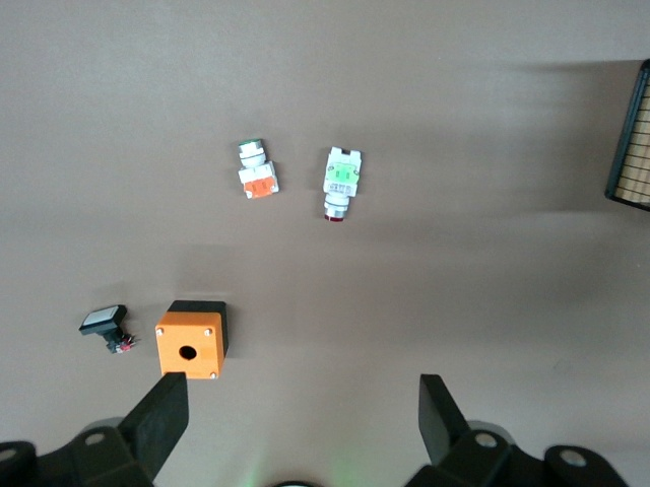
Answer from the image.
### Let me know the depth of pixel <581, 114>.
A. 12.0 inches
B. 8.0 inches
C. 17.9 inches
C

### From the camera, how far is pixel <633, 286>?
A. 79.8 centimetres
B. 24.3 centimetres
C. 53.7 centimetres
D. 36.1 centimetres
C

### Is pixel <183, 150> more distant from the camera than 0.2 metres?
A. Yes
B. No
A

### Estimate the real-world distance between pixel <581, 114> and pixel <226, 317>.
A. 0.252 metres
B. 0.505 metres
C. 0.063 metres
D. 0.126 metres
B

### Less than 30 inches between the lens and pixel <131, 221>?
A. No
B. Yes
B

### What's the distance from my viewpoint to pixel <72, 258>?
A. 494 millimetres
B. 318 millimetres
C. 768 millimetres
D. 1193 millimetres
A

